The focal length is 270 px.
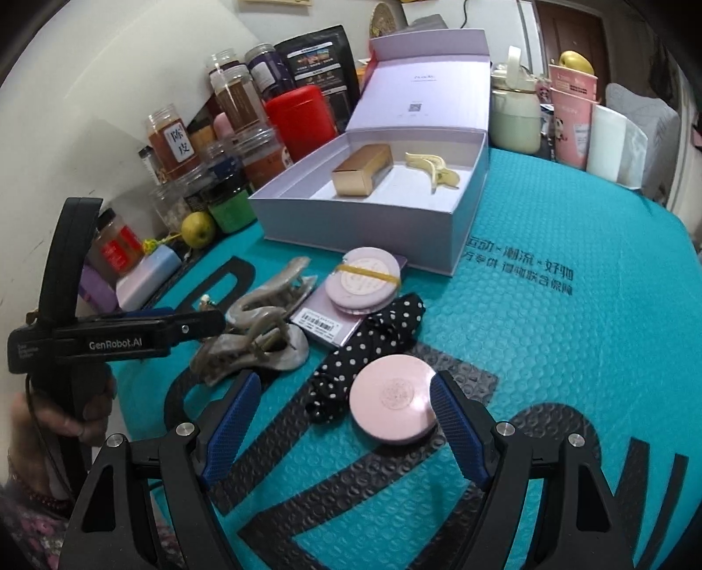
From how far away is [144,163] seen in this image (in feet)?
1.061

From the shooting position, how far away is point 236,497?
0.126 meters

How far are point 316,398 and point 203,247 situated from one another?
31.7 centimetres

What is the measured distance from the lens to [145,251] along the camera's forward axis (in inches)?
13.44

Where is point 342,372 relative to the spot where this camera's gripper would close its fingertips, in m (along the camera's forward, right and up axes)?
(0.020, -0.003, -0.005)

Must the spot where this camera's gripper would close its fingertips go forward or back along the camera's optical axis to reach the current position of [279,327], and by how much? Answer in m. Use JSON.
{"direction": "forward", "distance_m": 0.048}

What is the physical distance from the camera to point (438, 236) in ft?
0.601

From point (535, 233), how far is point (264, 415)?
0.917 feet

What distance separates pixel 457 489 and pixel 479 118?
397 mm

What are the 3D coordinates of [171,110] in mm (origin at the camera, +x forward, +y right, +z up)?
(258, -254, 274)

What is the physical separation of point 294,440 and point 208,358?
3.35 inches

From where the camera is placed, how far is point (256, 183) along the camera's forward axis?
1.161 ft

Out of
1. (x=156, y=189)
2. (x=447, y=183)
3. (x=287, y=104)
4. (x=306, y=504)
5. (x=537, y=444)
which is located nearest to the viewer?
(x=537, y=444)

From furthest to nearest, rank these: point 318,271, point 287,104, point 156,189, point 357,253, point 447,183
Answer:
1. point 156,189
2. point 287,104
3. point 447,183
4. point 318,271
5. point 357,253

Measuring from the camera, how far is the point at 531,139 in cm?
30.4

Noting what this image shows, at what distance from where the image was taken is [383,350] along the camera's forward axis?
0.157 m

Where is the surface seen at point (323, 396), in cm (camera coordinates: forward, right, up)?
(14.2, -1.3, -5.4)

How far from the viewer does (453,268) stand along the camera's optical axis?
0.668ft

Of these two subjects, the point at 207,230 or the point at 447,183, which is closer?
the point at 447,183

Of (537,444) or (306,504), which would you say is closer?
(537,444)

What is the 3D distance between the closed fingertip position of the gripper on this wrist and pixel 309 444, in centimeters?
5.8

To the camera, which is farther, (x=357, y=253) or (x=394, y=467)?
(x=357, y=253)

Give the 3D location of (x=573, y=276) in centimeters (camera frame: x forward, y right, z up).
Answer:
(16.6, 19.1, 1.9)

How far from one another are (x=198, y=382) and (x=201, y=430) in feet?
0.480

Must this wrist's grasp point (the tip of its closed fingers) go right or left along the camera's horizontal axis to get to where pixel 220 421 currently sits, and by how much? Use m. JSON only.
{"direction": "left", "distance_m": 0.043}

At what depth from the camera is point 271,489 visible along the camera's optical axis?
0.128 meters

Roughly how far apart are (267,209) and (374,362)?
0.203 metres
